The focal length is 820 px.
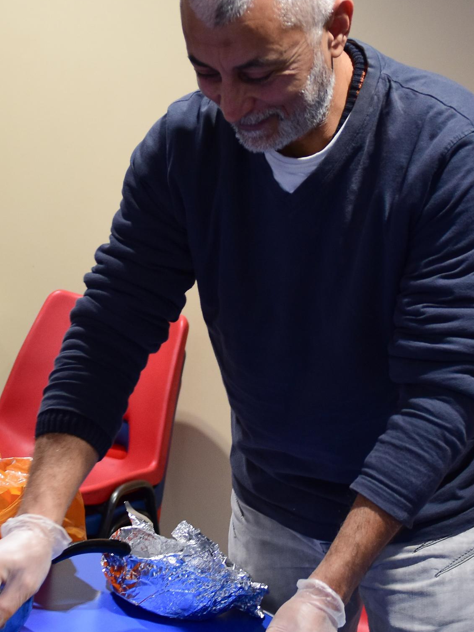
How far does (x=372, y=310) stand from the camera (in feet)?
3.77

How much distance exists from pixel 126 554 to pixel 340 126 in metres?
0.65

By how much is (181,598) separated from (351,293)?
47cm

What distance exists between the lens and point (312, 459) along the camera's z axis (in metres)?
1.24

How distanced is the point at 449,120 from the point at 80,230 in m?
1.79

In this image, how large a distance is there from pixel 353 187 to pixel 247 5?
299mm

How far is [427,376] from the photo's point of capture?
1.04 metres

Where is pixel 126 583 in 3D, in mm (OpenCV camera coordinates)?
(-147, 356, 1089)

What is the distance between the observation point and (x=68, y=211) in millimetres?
2698

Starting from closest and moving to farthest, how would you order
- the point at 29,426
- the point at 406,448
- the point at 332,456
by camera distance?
1. the point at 406,448
2. the point at 332,456
3. the point at 29,426

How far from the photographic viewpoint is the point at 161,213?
1.30 m

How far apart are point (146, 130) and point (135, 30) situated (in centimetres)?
32

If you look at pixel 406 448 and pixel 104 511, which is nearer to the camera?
pixel 406 448

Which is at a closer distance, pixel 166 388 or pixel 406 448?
pixel 406 448

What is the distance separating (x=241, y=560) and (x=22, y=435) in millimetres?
1263

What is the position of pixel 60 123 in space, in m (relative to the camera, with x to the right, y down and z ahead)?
(-0.58, -0.63, 2.68)

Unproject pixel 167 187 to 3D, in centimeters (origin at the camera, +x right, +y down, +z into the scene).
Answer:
(-11, -20, 128)

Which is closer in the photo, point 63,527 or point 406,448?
point 406,448

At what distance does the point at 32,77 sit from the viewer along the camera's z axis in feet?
8.88

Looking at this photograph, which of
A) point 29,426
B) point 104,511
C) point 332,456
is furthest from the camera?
point 29,426

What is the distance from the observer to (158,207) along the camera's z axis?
130 cm

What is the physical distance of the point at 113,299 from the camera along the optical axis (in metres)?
1.29

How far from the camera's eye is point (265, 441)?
1283mm
